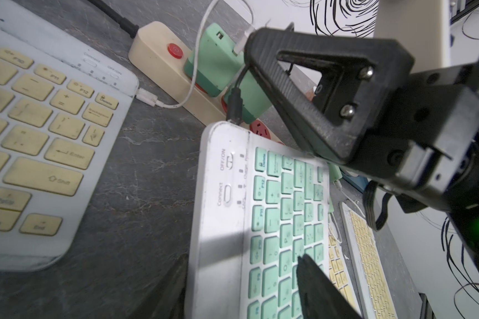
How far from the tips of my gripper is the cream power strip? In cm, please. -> 17.7 centimeters.
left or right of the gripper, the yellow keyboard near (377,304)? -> Right.
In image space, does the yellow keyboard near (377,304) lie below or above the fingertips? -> Below.
